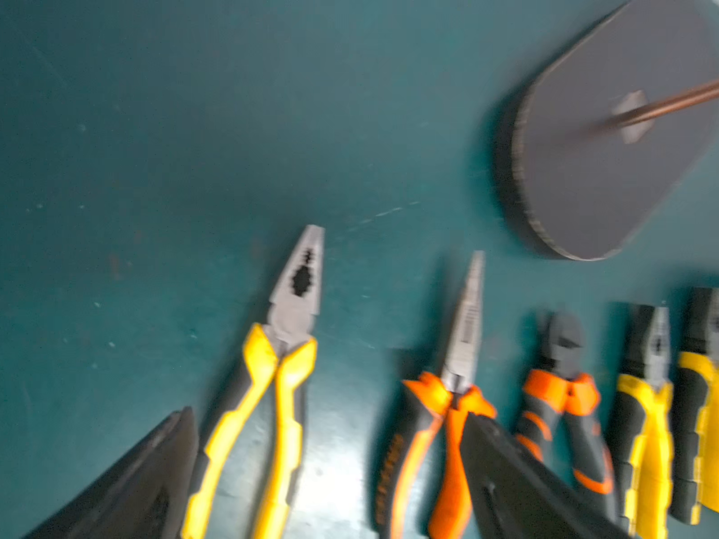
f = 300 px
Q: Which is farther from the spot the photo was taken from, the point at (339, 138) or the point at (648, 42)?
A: point at (648, 42)
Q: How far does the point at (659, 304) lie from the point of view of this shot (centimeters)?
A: 26.9
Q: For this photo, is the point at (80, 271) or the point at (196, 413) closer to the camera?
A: point at (80, 271)
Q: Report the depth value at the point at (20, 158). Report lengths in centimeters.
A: 11.2
